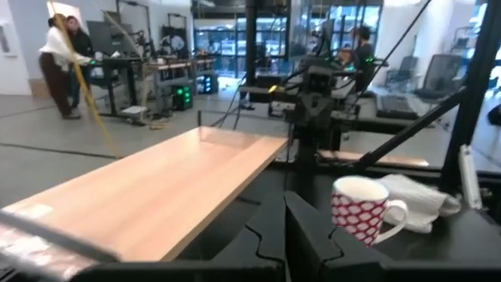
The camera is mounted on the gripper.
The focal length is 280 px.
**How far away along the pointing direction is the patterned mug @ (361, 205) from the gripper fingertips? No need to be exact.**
Close to 26 cm.

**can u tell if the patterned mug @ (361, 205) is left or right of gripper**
My answer: right.

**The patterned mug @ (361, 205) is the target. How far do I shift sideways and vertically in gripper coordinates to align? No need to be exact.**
The gripper should go 14 cm to the right and 15 cm down.

